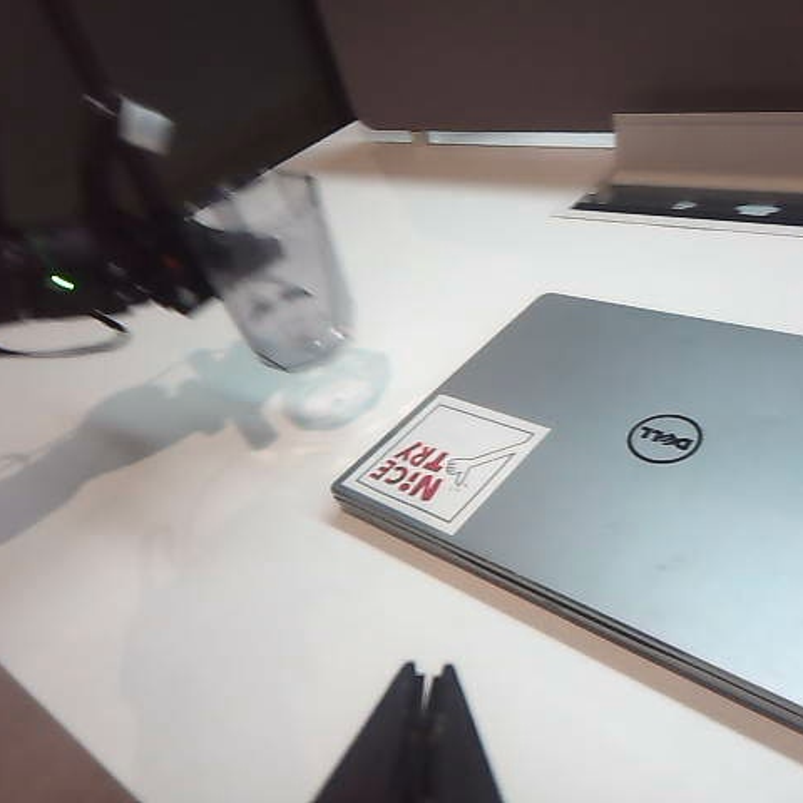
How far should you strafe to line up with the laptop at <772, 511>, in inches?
5.2 inches right.
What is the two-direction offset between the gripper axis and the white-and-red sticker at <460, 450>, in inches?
0.8 inches left, then 7.0 inches down.
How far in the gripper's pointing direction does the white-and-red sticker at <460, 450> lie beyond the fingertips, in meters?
0.302 meters.
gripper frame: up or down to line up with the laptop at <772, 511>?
Down.
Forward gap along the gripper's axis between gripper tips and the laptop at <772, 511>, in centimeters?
21.9 centimeters.
